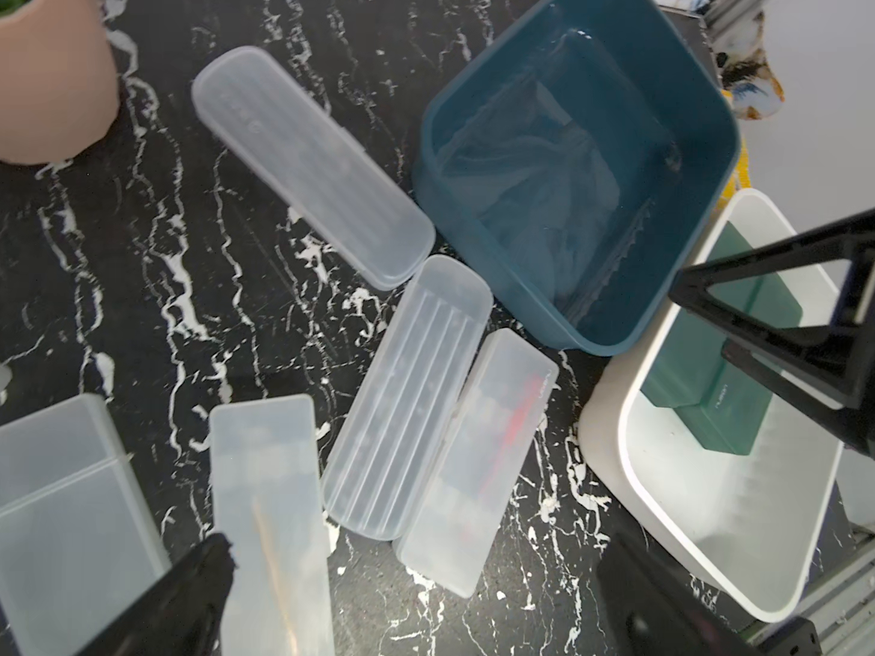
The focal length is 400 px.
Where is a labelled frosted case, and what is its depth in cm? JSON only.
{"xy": [266, 118], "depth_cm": 31.9}
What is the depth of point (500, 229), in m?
0.391
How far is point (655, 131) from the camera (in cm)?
48.5
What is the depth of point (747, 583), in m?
0.371
